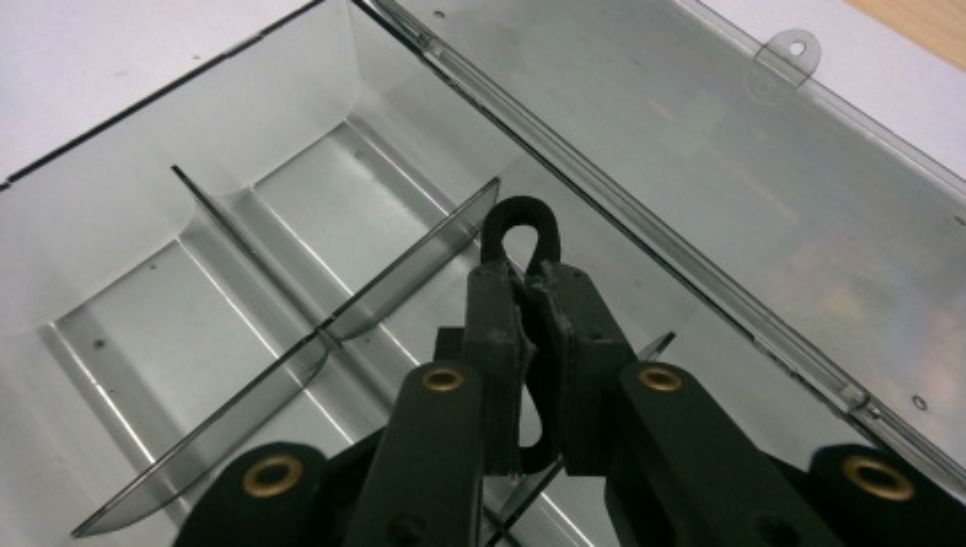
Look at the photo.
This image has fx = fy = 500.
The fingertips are 0.03 meters off the table.
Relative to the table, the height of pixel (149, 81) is 0.00 meters.
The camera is 0.14 meters above the table.
